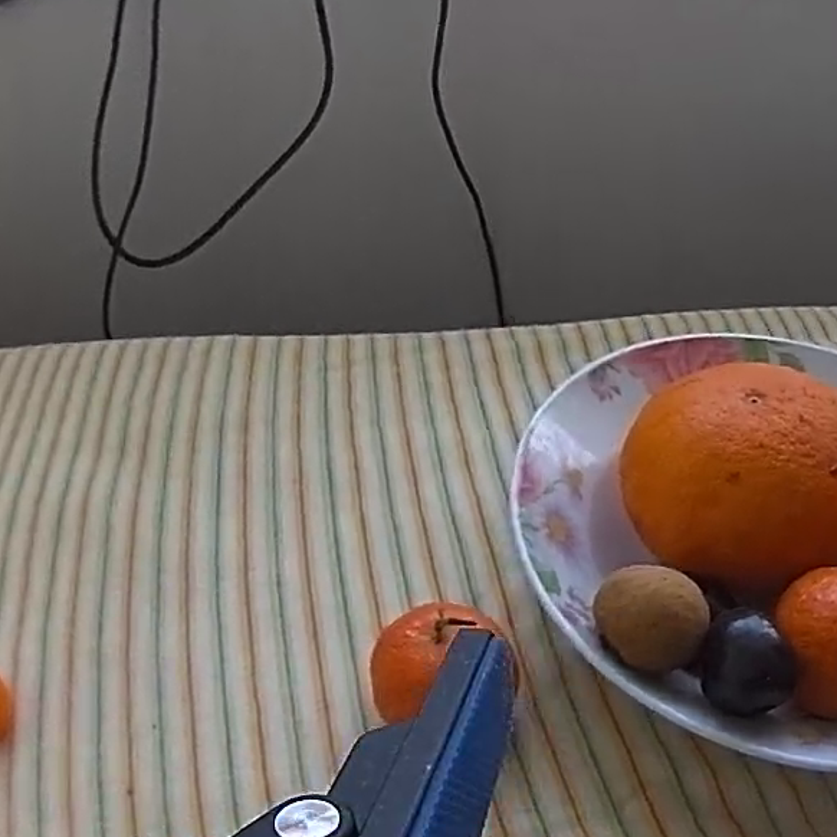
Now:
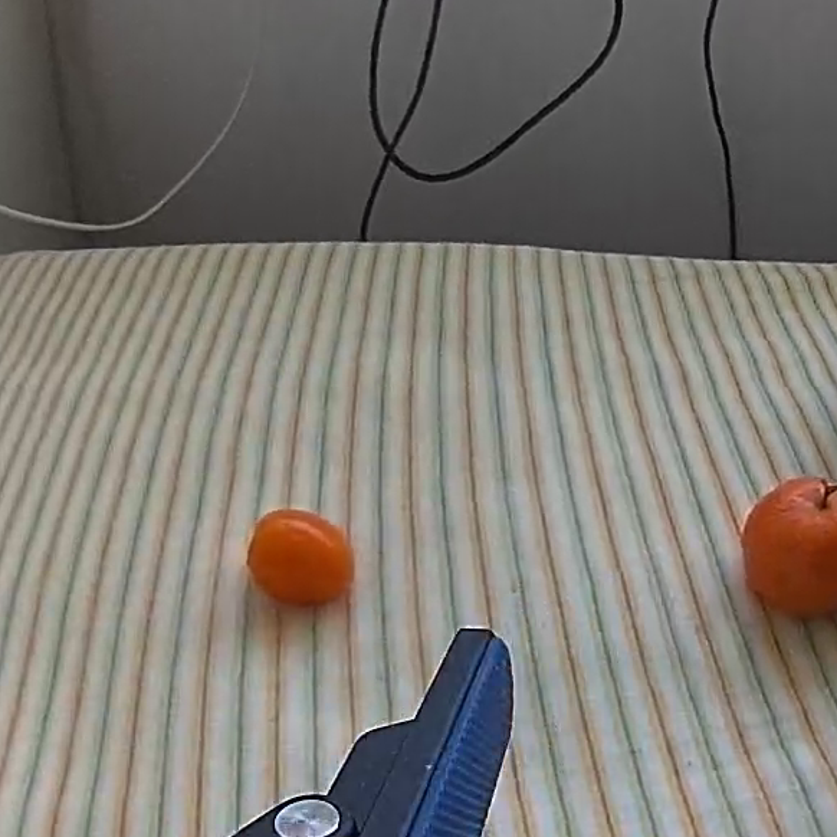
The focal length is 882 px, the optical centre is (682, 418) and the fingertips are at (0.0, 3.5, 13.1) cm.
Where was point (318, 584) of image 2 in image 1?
out of view
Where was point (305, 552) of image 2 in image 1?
out of view
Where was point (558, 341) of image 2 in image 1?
[234, 443]
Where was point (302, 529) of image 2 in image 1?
out of view
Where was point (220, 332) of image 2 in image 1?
out of view
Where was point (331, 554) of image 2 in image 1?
out of view
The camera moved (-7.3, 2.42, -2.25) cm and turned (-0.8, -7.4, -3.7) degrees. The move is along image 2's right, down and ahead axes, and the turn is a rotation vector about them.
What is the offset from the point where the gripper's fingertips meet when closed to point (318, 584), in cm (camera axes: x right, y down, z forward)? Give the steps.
Match in image 1: out of view, so can't triangulate
Estimated depth ≈ 20.9 cm
Right of the camera ≈ -9.3 cm
Down from the camera ≈ 4.3 cm
Offset = (right, down, depth) − fingertips = (-9.3, 4.3, 20.9) − (0.0, 3.5, 13.1) = (-9.3, 0.8, 7.8) cm
If I closed now, would that point be between the fingertips? no
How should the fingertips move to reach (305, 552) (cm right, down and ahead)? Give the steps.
Match in image 1: out of view, so can't triangulate
Estimated depth ≈ 20.7 cm
Right of the camera ≈ -9.5 cm
Down from the camera ≈ 3.4 cm
Offset = (right, down, depth) − fingertips = (-9.5, 3.4, 20.7) − (0.0, 3.5, 13.1) = (-9.5, -0.1, 7.6) cm
If I closed now, would that point be between the fingertips? no
